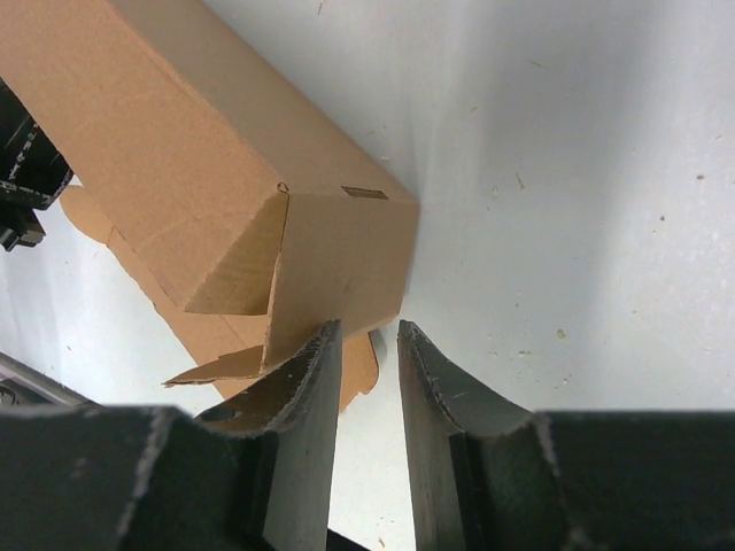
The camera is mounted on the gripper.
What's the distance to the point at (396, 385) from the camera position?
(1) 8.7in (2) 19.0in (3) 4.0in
1
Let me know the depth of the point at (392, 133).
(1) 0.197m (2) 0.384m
1
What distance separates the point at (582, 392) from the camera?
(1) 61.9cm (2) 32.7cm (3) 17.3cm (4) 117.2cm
3
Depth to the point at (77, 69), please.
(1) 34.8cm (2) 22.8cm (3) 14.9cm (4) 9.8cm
3
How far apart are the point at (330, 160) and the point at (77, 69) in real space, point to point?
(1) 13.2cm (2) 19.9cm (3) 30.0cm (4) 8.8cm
4
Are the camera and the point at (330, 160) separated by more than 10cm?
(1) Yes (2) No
1
